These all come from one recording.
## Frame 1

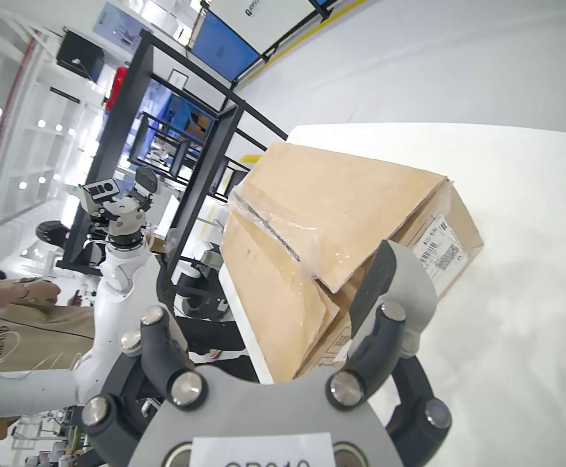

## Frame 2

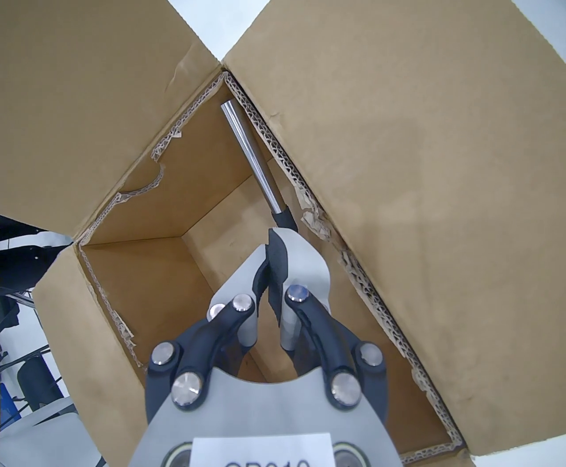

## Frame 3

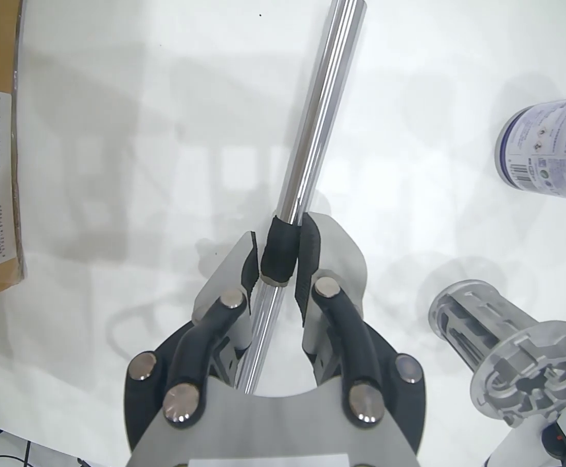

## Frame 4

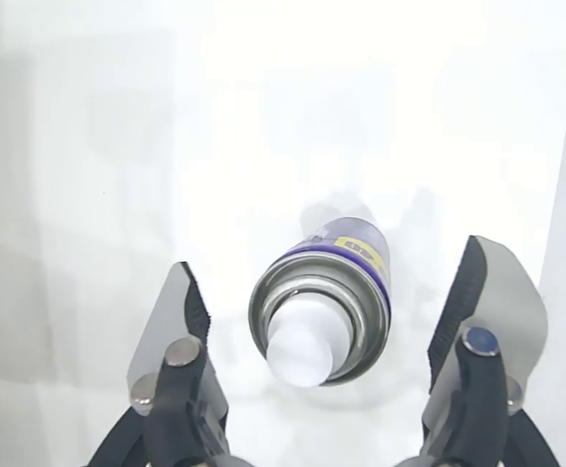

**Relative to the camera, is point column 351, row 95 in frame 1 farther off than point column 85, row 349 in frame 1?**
yes

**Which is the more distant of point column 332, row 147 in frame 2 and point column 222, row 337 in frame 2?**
point column 332, row 147 in frame 2

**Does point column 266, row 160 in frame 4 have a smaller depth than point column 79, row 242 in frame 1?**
yes

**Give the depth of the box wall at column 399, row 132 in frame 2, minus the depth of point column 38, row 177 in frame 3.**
-0.031 meters

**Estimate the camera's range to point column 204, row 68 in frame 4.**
about 0.194 meters

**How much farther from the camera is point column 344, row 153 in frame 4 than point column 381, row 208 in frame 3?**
0.041 meters

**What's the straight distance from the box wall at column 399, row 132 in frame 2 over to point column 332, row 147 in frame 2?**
about 0.036 meters

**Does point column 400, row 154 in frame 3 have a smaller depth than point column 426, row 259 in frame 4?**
yes

